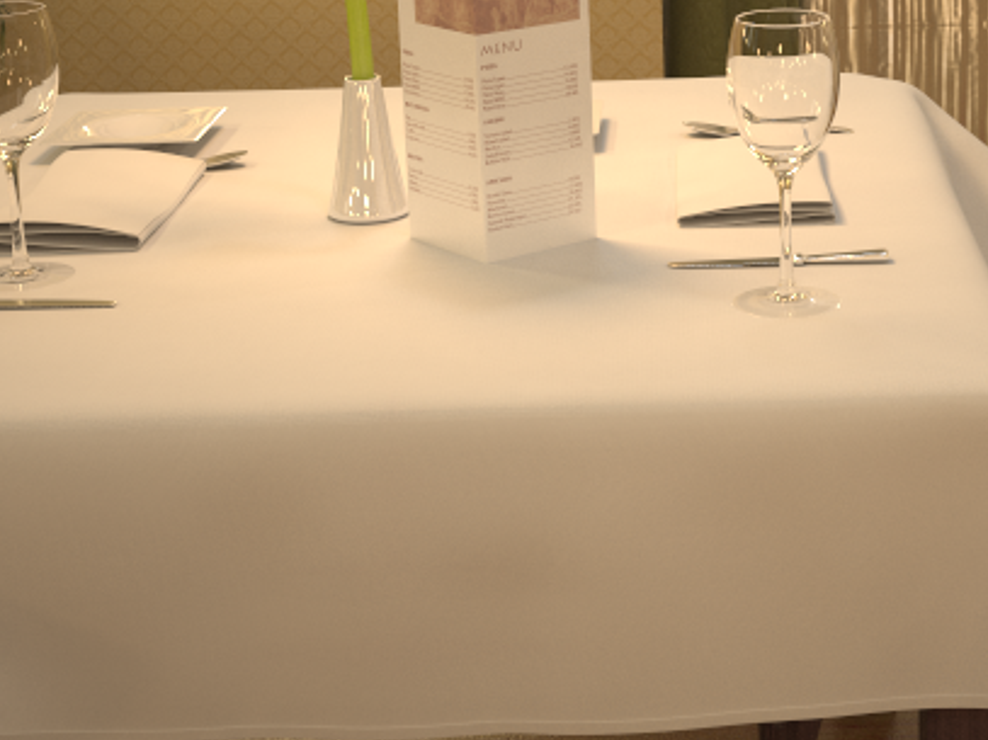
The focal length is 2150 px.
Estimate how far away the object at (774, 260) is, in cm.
180.0
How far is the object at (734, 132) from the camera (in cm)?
226.8
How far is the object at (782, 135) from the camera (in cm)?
167.7
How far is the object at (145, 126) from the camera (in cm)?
226.7
